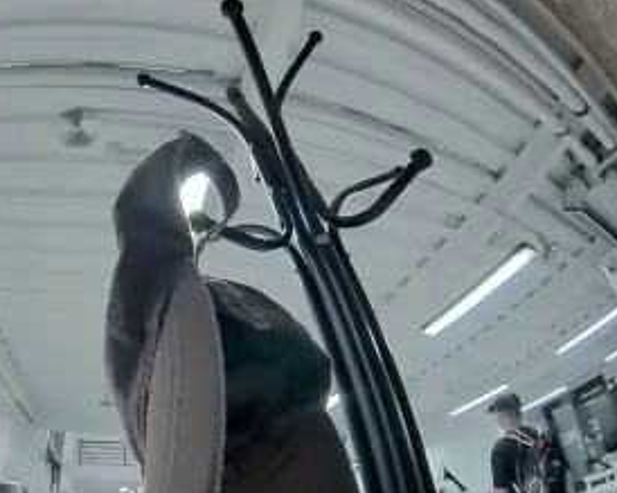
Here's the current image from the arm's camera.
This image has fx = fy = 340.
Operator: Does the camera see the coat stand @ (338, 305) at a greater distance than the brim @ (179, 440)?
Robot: Yes.
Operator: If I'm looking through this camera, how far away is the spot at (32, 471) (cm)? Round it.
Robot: Around 242 centimeters.
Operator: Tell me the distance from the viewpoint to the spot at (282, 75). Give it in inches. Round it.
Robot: Around 62 inches.
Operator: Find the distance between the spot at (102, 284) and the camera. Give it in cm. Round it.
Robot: Around 230 centimeters.
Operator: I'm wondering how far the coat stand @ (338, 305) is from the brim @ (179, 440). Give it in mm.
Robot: Around 246 millimeters.
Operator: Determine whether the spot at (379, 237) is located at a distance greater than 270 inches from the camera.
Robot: No.
